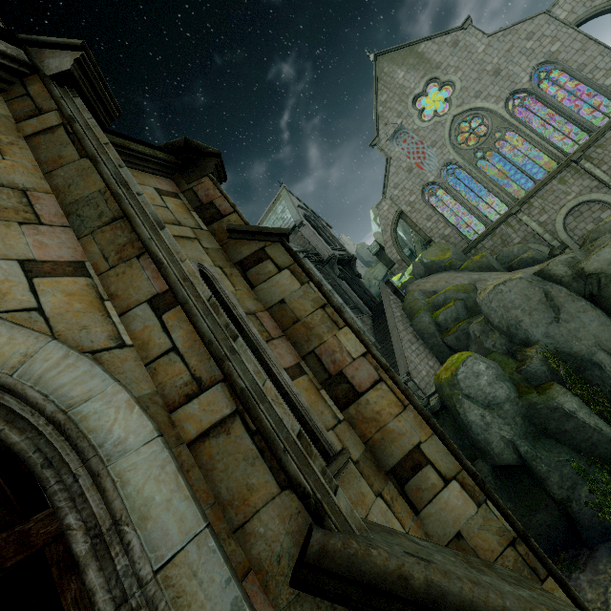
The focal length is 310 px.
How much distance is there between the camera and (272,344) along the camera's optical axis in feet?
13.6

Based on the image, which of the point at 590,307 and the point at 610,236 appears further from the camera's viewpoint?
the point at 610,236

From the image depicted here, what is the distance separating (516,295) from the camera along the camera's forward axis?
13.2 m

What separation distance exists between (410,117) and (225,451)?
3446 centimetres

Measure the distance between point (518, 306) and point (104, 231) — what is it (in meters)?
15.1

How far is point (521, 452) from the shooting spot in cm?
1091

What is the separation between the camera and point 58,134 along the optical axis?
128 inches

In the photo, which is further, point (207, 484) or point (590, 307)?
point (590, 307)

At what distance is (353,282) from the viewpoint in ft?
91.5

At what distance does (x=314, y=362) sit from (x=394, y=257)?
94.0 feet

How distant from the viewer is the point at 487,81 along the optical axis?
25.5 m

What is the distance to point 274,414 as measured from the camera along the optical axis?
234cm

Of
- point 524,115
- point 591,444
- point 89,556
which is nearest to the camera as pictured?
point 89,556

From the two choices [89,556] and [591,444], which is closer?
[89,556]

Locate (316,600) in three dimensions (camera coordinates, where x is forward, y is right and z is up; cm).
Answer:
(182, 7, -176)

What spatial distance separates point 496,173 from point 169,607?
69098mm

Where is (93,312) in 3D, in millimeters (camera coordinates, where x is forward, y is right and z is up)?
(2365, -1645, -55)

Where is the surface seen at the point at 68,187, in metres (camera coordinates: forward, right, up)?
(2.97, -2.31, 1.15)

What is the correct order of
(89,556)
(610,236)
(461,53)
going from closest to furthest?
(89,556) < (610,236) < (461,53)

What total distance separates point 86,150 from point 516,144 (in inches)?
2212

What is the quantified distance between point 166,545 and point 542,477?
44.1ft

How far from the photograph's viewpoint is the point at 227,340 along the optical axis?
2559mm

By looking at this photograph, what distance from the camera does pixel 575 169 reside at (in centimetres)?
2288
